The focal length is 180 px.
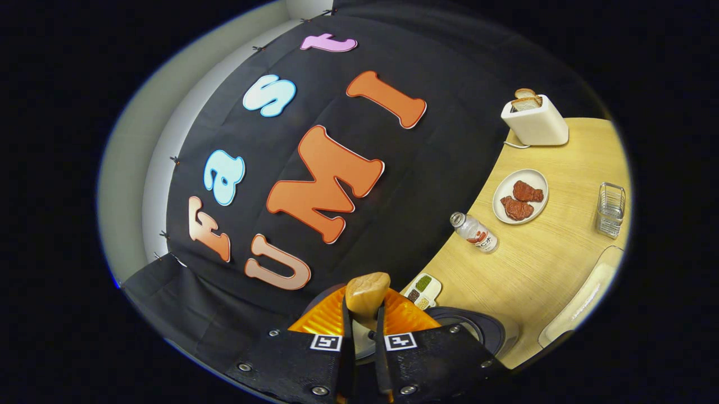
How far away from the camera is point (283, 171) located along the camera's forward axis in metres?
0.57

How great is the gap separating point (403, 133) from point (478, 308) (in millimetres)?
660

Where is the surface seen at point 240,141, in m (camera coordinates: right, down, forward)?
(-0.468, -0.279, 0.527)

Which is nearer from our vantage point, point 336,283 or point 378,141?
point 378,141

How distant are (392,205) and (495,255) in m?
0.40

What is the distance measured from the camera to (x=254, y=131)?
0.52 m

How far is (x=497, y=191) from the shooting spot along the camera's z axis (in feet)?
1.61

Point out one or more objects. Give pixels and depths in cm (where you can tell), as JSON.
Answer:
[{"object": "wire chopstick holder", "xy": [611, 209]}, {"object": "clear rice container", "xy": [578, 308]}, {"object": "spoon", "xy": [366, 294], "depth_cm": 9.6}, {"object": "small condiment dish", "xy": [422, 289], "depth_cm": 56.5}, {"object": "white toaster", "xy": [533, 123]}]

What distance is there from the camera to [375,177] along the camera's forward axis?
596 mm

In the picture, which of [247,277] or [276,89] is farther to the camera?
[247,277]

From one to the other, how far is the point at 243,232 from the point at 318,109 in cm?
61.8

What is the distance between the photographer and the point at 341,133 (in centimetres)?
55.2

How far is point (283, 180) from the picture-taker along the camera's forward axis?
0.57m

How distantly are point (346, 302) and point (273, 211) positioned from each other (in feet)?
1.95

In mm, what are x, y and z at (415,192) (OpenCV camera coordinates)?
(191, -53, 622)

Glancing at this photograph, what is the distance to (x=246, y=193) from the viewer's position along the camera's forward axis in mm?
580

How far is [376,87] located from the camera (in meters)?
0.51
